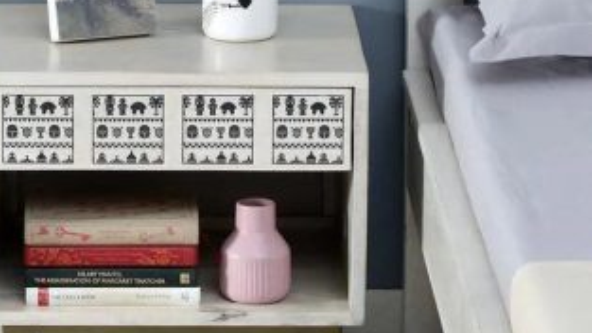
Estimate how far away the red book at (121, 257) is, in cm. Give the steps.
Endpoints: (23, 255), (198, 255)
Actual size ≈ 25.2 cm
Size in the image = 198 − 23 = 175 px
Focal length ≈ 1910 px
Distance = focal length × actual size ÷ size in the image = 1910 × 25.2 ÷ 175 = 275.0 cm
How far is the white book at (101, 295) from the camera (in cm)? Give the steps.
Endpoints: (25, 298), (201, 295)
Actual size ≈ 25.3 cm
Size in the image = √((201 − 25)² + (298 − 295)²) = 176 px
Distance = focal length × actual size ÷ size in the image = 1910 × 25.3 ÷ 176 = 274.6 cm
